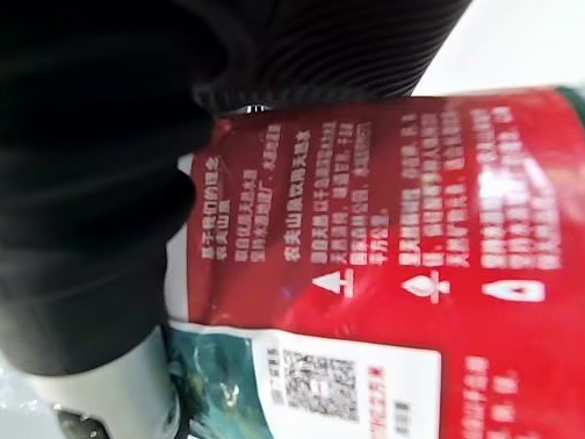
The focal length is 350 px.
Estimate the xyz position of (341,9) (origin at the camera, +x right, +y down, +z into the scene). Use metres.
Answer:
(0.007, -0.032, 0.055)

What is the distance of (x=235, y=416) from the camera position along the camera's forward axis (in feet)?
0.221

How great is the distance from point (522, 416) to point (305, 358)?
0.107 feet

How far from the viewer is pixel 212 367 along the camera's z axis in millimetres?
66

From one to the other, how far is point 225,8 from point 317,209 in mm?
33

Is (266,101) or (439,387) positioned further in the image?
(266,101)

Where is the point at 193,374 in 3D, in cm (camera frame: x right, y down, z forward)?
(-2.0, 3.1, 6.8)

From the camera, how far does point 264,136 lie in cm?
6.9

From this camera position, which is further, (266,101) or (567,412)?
(266,101)

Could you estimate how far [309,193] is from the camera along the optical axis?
0.063 meters

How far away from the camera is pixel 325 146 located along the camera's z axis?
0.064 metres

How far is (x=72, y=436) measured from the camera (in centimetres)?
6.2

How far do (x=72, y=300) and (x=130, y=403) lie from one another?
0.027 meters

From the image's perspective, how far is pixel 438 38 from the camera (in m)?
0.071

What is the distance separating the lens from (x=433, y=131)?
6.3 centimetres

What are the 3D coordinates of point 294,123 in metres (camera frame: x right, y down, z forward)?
(0.000, -0.018, 0.068)

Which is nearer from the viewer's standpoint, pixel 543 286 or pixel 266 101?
pixel 543 286

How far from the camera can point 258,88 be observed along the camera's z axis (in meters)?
0.070

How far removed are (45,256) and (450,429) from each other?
0.065 m
